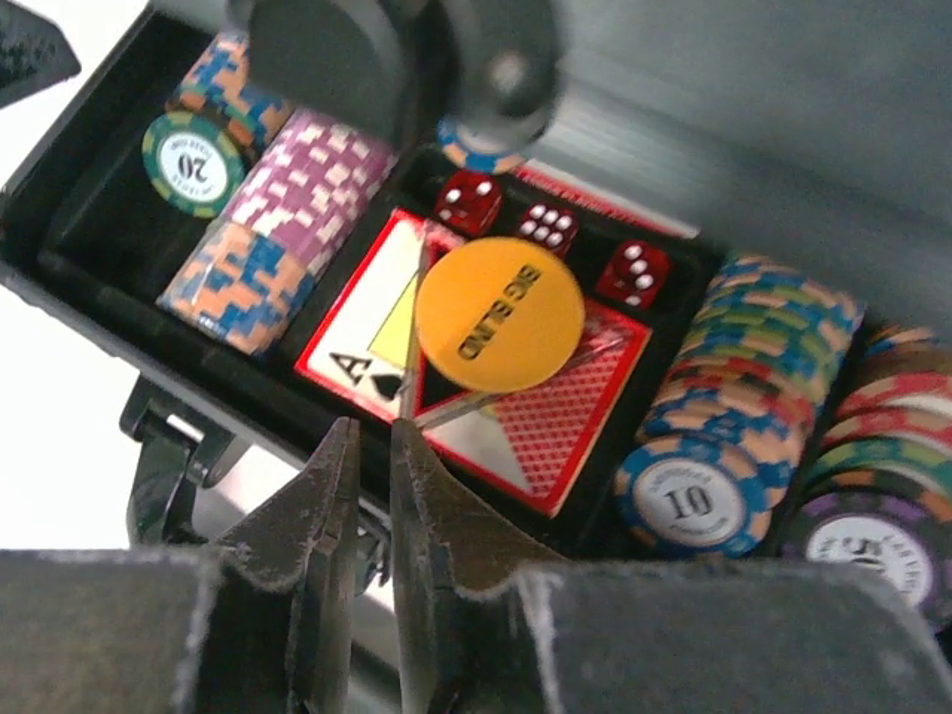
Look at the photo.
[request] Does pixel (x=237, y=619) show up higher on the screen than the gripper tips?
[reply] No.
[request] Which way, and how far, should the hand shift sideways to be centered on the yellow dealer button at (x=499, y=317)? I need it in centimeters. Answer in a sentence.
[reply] The lateral offset of the yellow dealer button at (x=499, y=317) from the gripper fingertips is 3.5 cm right.
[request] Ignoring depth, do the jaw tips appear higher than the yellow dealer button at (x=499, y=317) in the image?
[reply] No.
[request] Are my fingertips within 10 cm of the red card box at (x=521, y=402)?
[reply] yes
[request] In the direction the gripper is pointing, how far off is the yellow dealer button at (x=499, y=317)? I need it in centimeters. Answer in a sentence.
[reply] The forward offset of the yellow dealer button at (x=499, y=317) from the gripper's fingertips along the gripper's axis is 4.4 cm.
